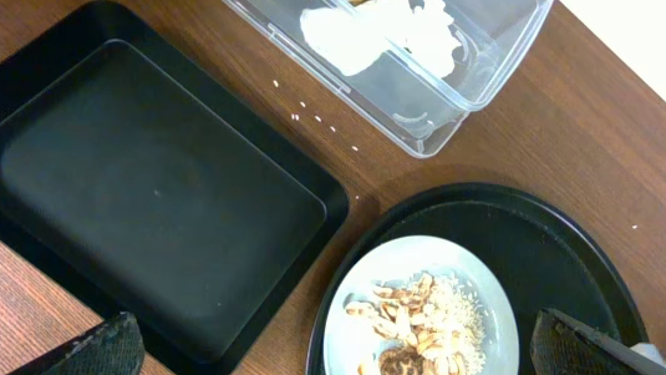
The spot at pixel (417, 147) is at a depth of 412 millimeters.
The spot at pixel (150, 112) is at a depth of 351 millimeters.
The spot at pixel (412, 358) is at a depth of 346 millimeters.
